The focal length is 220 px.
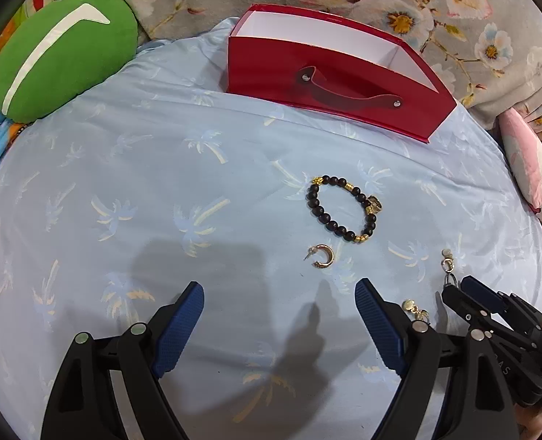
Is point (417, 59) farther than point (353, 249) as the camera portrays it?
Yes

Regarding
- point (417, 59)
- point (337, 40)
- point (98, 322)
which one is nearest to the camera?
point (98, 322)

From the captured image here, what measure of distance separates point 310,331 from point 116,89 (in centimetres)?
41.9

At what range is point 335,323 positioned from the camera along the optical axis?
13.7cm

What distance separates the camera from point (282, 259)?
158 mm

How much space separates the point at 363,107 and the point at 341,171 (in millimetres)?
115

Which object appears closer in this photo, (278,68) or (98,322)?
(98,322)

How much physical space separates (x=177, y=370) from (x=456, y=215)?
1.093 feet

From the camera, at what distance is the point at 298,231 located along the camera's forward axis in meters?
0.172

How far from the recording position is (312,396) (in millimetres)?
109

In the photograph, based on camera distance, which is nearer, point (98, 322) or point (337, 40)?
point (98, 322)

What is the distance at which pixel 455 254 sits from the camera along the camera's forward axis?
0.604ft

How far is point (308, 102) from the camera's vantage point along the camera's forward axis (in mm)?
269

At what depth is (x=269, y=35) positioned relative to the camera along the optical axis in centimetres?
35.5

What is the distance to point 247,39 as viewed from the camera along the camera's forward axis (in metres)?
0.188

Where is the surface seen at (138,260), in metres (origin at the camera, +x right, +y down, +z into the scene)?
(-0.096, 0.029, 0.140)

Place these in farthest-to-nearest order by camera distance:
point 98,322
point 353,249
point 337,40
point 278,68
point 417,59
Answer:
1. point 337,40
2. point 417,59
3. point 278,68
4. point 353,249
5. point 98,322

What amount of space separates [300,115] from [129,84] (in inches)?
11.12

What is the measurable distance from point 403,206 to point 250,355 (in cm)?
20.1

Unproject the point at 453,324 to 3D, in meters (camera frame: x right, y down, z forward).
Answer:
(0.170, 0.098, 0.140)

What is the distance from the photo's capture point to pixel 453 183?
0.792 feet

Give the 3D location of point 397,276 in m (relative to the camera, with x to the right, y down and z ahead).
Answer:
(0.105, 0.047, 0.162)

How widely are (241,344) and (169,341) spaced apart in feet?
0.208
